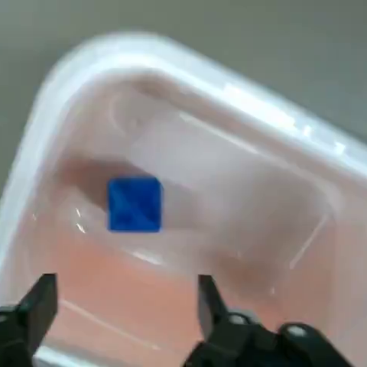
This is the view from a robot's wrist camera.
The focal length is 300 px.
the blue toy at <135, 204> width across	5.7cm.
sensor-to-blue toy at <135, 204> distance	30.8cm.
